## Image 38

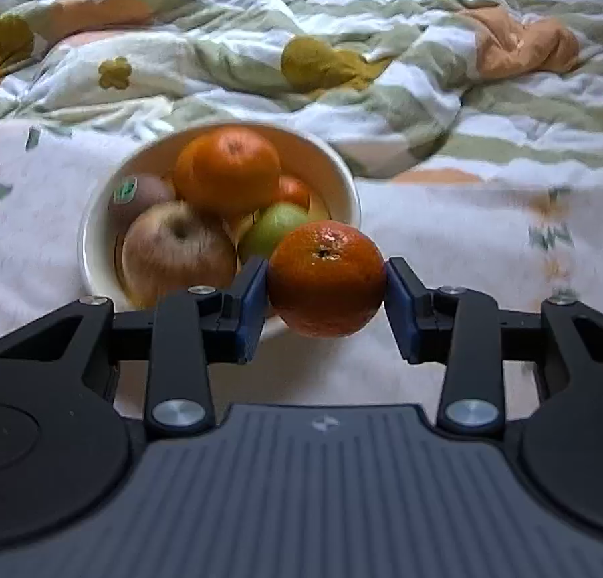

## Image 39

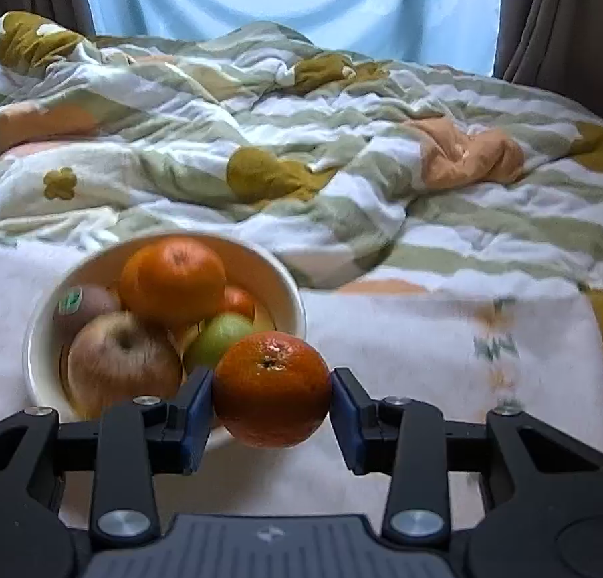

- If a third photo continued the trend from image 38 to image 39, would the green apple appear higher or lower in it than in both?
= lower
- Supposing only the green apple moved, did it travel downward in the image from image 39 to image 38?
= no
